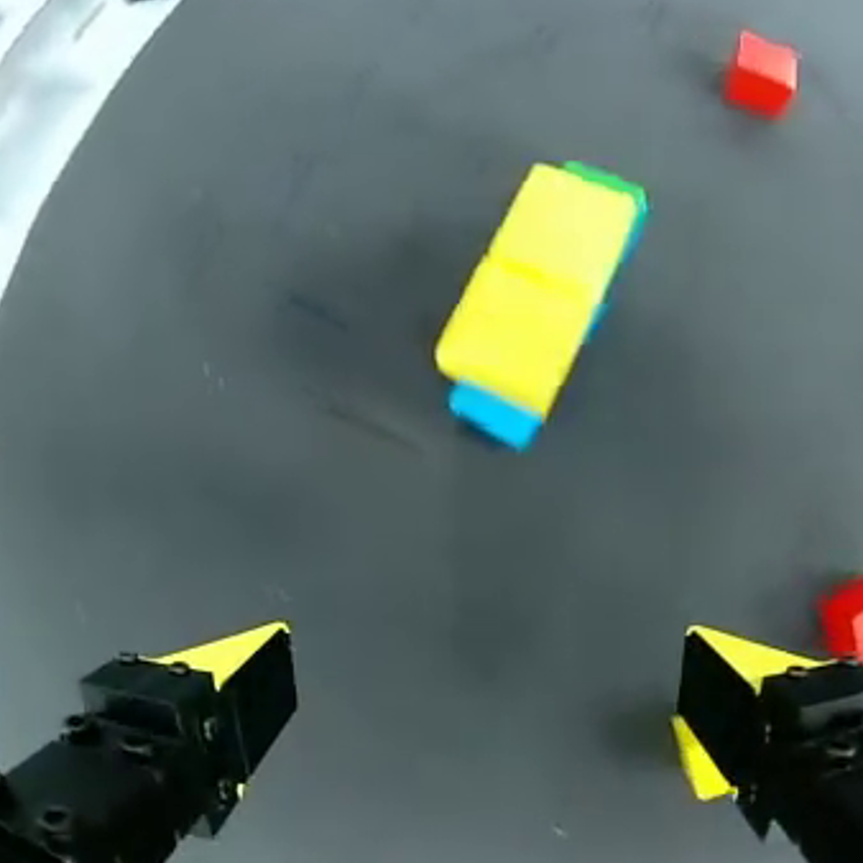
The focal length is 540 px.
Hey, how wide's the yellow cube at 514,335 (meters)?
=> Maybe 0.032 meters.
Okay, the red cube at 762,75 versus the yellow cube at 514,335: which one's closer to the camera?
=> It's the yellow cube.
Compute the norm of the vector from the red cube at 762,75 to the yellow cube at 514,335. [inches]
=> They're about 7.8 inches apart.
